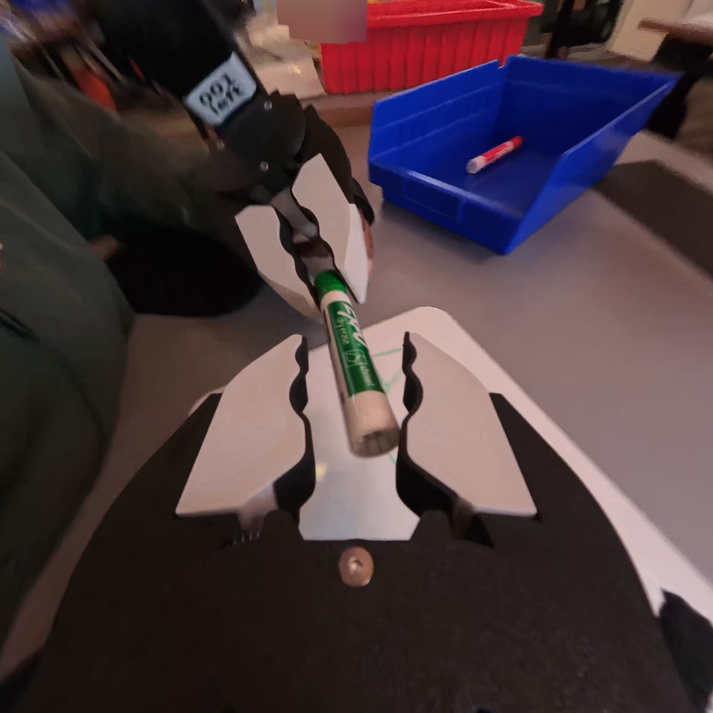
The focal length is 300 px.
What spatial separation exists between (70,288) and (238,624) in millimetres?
282

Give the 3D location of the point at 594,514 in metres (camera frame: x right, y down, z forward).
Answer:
(0.049, 0.032, 0.061)

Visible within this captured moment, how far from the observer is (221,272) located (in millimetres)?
299

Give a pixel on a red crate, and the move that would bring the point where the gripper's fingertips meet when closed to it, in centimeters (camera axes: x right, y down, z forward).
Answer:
(424, 50), offset (13.1, -58.1, 43.1)

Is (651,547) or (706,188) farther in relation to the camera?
(706,188)

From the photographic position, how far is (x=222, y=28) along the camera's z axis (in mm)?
148

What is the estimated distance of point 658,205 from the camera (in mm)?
377

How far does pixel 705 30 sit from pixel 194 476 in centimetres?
230.1

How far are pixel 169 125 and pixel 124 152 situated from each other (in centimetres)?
328.3

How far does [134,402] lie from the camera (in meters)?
0.231

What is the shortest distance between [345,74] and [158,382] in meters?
0.688

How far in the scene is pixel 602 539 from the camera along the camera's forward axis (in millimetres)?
57

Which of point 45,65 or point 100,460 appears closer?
point 100,460

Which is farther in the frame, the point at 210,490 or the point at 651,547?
the point at 651,547

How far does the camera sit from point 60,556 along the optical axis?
172mm

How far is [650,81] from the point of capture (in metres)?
0.350

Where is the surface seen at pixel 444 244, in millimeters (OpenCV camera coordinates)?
(102, -129, 344)

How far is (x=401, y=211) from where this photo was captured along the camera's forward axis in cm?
38.9
